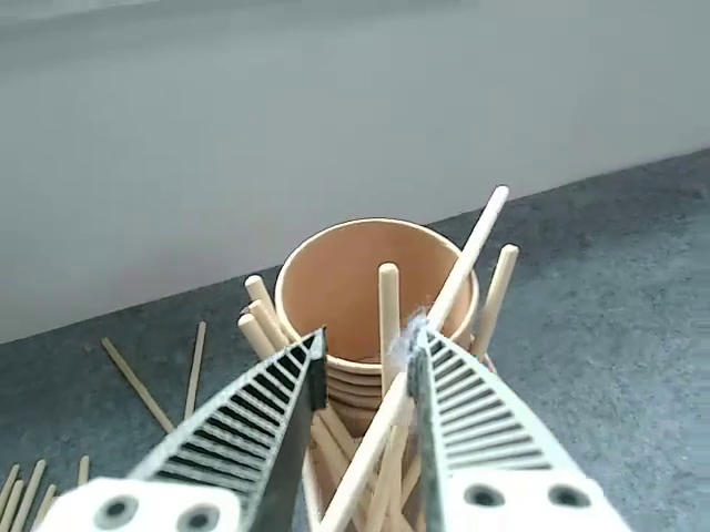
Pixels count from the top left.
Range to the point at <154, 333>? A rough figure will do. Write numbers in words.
Four hundred twenty-three millimetres.
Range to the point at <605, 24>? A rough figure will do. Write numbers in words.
Four hundred forty-five millimetres.
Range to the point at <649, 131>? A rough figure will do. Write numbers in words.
Five hundred forty-nine millimetres.
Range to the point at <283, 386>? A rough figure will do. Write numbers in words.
One hundred eleven millimetres.
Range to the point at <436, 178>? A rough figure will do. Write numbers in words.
Four hundred eighty-five millimetres.
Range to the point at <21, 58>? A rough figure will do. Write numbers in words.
Three hundred six millimetres.
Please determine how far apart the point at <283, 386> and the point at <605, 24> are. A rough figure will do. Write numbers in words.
Four hundred seventy-five millimetres.
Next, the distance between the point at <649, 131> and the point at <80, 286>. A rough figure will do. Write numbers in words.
Five hundred eighty-nine millimetres.
